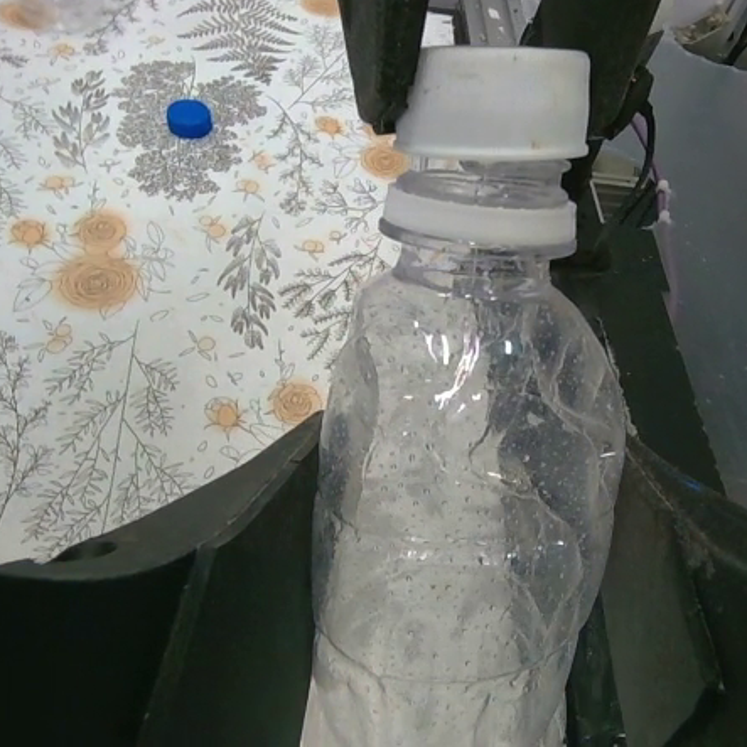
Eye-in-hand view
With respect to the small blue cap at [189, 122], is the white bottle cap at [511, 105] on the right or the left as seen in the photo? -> right
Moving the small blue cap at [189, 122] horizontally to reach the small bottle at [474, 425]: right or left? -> right
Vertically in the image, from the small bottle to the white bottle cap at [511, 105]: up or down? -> up
